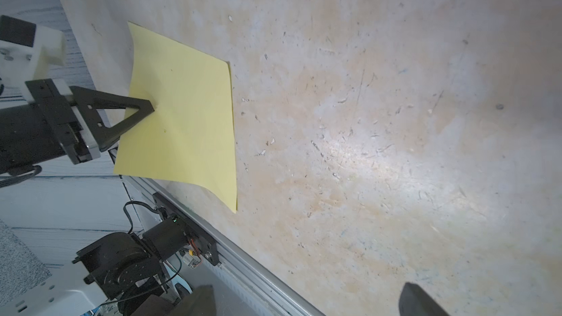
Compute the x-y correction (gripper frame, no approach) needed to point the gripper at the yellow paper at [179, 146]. 19 cm left and 5 cm down
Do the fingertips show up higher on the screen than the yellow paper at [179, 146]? no
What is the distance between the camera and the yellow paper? approximately 34 cm
